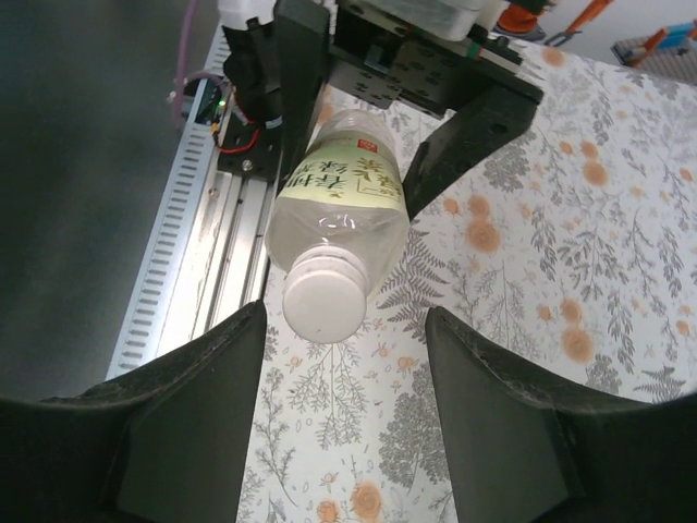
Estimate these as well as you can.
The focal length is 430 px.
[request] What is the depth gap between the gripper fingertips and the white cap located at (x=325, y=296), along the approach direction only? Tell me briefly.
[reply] Around 0.5 cm to go.
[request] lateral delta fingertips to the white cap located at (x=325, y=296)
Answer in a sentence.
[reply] That's 0.7 cm left.
